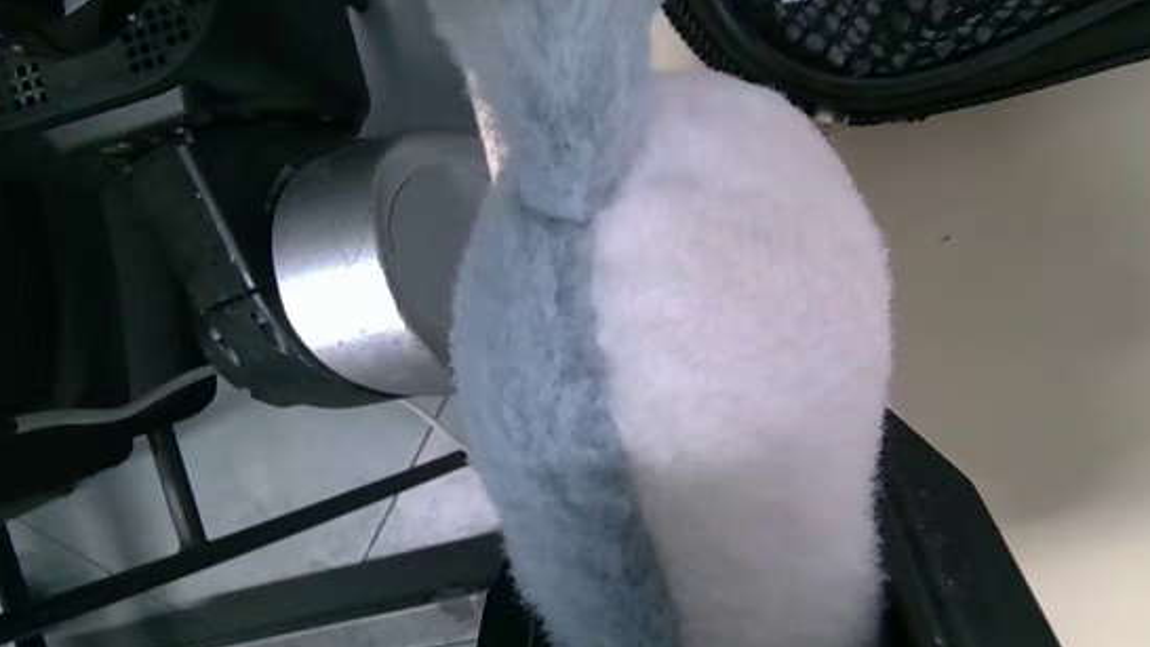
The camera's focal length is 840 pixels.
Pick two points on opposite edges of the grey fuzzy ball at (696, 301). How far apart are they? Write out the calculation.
Actual size ≈ 3.5 cm
Opposite edges: (454, 325), (892, 283)
Size in the image = sqrt((892 - 454)^2 + (325 - 283)^2) = 440 px
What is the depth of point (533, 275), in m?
0.060
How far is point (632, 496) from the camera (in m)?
0.058
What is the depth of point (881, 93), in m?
0.136
